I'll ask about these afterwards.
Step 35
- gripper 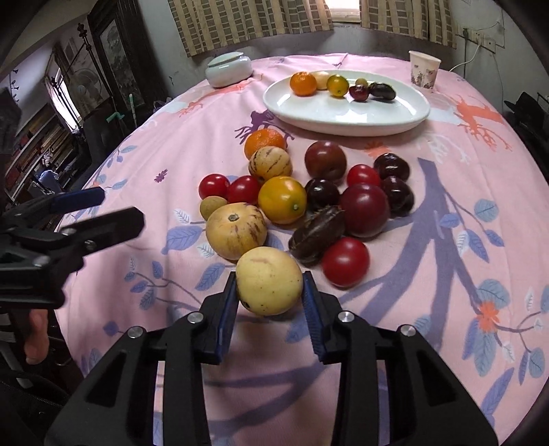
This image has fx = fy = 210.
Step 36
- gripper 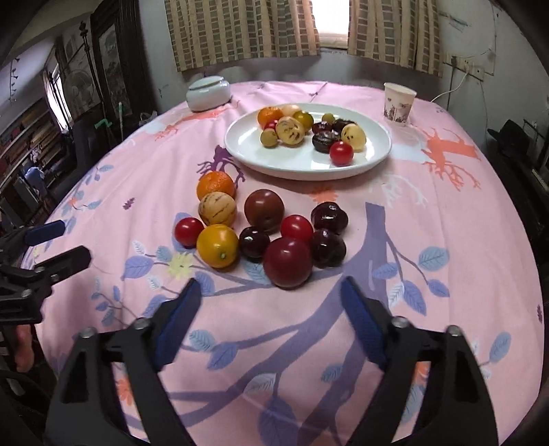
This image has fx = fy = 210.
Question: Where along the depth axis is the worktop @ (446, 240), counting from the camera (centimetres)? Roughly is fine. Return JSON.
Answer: {"answer_cm": 17}

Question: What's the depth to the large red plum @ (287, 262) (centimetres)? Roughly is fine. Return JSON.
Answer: {"answer_cm": 15}

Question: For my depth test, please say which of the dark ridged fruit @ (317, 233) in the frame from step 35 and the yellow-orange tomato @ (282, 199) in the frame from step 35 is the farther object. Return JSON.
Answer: {"answer": "yellow-orange tomato"}

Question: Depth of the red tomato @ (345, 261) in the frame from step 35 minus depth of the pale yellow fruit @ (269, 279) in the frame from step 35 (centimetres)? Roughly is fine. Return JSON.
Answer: {"answer_cm": 2}

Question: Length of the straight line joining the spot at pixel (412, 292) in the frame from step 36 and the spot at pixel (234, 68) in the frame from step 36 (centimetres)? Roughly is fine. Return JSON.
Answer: {"answer_cm": 138}

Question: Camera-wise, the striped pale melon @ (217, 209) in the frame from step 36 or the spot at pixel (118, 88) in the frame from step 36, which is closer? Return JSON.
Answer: {"answer": "striped pale melon @ (217, 209) in the frame from step 36"}

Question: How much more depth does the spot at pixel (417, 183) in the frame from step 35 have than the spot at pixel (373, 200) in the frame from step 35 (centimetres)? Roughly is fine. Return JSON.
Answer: {"answer_cm": 4}

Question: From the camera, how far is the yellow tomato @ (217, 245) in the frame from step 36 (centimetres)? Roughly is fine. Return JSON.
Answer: {"answer_cm": 17}

